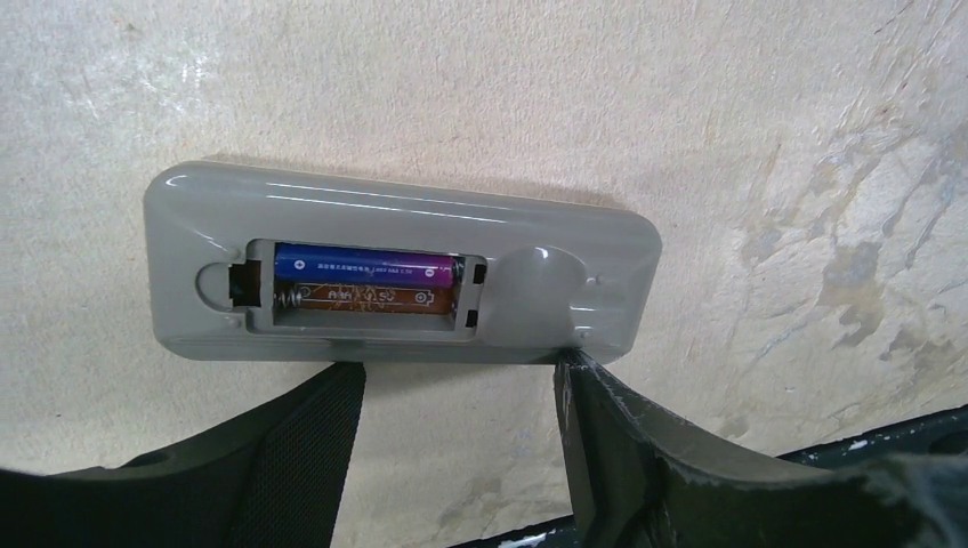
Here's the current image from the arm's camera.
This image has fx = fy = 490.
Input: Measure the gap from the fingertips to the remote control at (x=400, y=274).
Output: Close to 39 mm.
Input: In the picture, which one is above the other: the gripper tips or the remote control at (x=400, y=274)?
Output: In the picture, the remote control at (x=400, y=274) is above the gripper tips.
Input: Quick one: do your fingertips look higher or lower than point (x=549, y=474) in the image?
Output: The fingertips are higher in the image.
